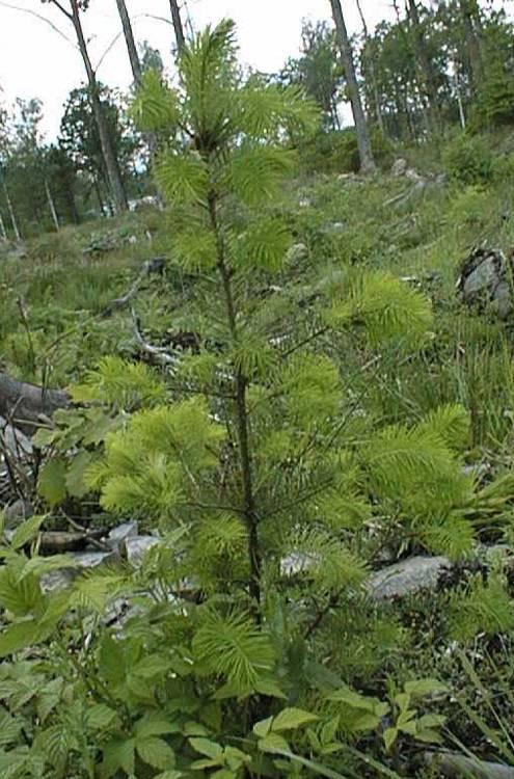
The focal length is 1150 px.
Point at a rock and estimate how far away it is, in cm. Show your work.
Pixel: (407, 578)
Edge pixels: (368, 589), (451, 563)
Size in pixels = sqrt((451 - 368)^2 + (589 - 563)^2) = 87 px
True size ≈ 19.4 cm
Depth = focal length * true size / size in pixels = 1150 * 19.4 / 87 = 256.4 cm
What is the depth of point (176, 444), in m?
2.201
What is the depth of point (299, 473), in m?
2.219
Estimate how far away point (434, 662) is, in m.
2.418
